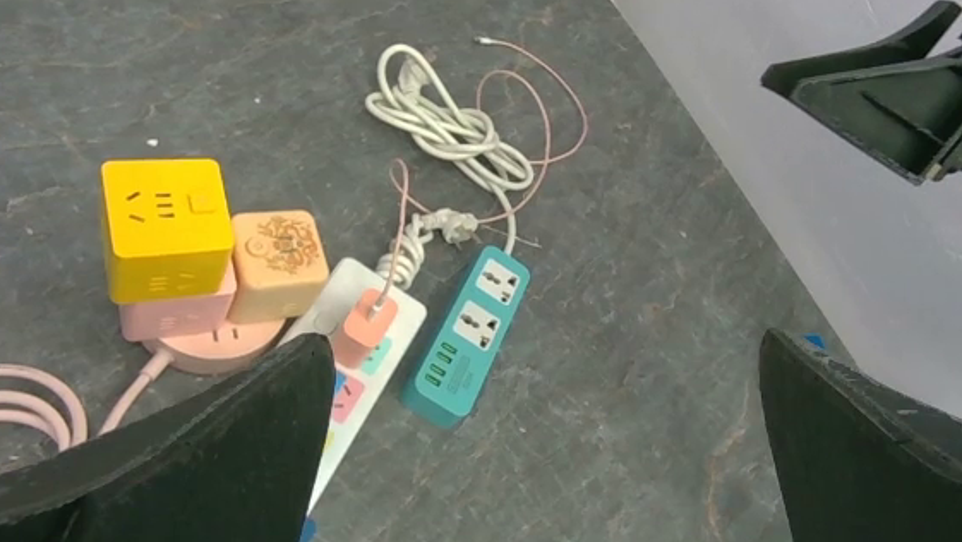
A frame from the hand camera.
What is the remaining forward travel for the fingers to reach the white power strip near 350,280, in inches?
10.2 inches
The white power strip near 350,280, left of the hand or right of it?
left
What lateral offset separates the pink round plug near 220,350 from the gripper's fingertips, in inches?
8.5 inches left
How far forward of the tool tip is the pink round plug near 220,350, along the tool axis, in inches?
7.1 inches
